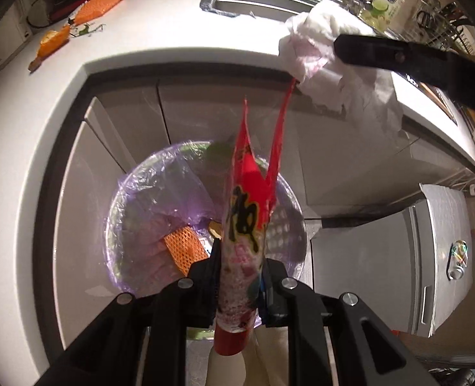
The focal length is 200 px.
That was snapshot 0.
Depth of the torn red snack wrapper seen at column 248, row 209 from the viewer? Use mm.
74
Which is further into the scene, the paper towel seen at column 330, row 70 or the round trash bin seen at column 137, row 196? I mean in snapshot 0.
round trash bin
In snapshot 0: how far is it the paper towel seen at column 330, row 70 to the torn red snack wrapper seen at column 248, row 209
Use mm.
86
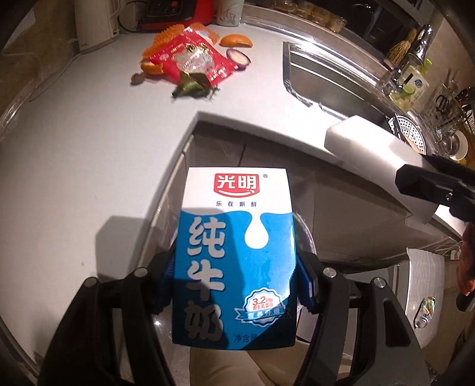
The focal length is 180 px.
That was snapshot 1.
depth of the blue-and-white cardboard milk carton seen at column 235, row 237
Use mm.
92
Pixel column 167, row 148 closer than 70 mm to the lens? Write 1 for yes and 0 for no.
0
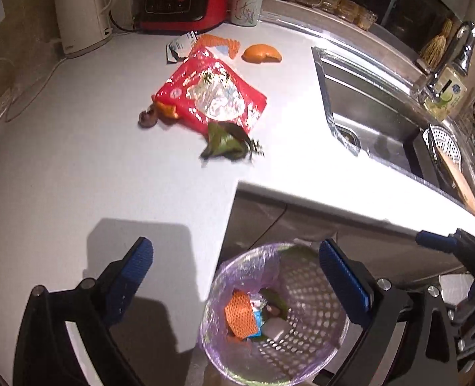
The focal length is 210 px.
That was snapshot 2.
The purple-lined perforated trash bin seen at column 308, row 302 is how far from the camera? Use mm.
393
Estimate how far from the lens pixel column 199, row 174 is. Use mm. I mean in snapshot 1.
111
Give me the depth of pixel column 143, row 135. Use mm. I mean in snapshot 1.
175
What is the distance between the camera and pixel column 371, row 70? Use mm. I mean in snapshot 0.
73
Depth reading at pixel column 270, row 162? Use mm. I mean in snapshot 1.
279
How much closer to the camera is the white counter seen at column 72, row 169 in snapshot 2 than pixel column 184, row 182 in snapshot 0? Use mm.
106
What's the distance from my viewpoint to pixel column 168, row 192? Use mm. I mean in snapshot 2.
189
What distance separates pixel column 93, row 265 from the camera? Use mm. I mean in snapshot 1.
114
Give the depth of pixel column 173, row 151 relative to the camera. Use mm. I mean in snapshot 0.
261
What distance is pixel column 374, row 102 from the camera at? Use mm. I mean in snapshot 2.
511
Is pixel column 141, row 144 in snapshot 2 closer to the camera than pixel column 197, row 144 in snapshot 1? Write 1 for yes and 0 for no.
1
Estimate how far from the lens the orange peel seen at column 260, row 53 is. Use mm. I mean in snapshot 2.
312
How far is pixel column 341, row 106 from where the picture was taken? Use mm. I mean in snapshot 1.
566
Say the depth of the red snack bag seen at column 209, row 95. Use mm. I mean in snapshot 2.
222
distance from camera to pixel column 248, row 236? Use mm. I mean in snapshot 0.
73
